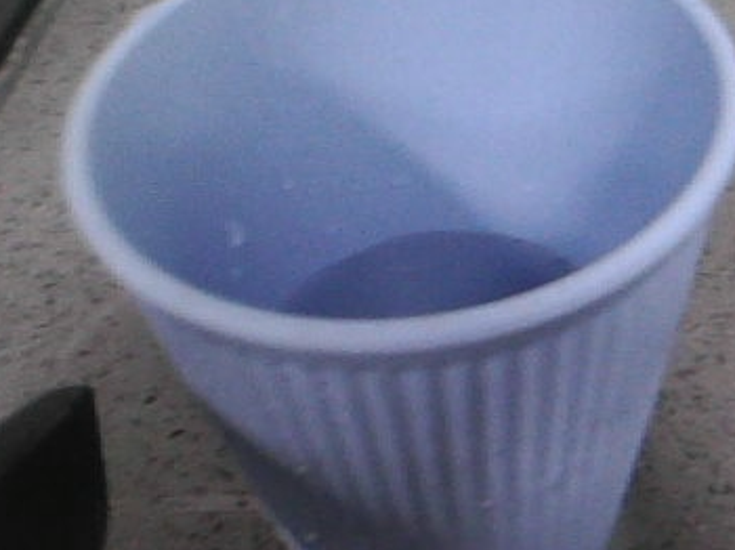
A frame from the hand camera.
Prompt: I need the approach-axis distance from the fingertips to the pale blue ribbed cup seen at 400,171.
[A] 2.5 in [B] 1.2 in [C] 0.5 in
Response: [A] 2.5 in

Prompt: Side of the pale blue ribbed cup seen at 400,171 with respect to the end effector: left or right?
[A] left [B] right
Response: [A] left

